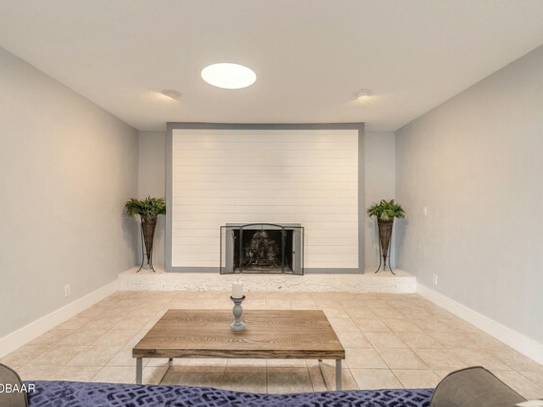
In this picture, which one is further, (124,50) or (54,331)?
(54,331)

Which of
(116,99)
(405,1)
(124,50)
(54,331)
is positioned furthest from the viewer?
(116,99)

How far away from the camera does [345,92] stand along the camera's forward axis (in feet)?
10.7

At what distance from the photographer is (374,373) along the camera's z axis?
219 centimetres

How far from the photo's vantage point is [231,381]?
6.70 ft

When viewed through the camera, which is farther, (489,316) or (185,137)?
(185,137)

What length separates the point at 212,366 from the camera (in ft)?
7.34

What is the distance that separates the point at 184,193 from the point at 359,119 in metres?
2.90

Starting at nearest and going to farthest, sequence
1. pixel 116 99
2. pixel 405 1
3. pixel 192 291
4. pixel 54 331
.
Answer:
pixel 405 1 → pixel 54 331 → pixel 116 99 → pixel 192 291

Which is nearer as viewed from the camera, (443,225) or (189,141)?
(443,225)

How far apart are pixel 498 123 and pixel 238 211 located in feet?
10.9

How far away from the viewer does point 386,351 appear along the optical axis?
2.52m

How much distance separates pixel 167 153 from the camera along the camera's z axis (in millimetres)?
4426

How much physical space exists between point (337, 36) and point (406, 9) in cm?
48

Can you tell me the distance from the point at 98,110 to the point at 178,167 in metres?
1.29

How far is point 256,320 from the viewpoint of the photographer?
2146 millimetres

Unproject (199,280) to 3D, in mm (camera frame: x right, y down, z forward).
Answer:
(-1072, 1153, 4228)

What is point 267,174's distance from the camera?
4523 millimetres

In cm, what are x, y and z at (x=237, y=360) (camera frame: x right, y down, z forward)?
(-29, 129, 234)

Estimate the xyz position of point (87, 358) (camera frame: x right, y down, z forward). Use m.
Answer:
(-1.51, 1.27, 2.29)

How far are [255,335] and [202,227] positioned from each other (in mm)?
2798

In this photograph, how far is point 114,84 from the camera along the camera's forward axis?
9.86 feet

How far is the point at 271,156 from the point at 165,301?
2587 mm
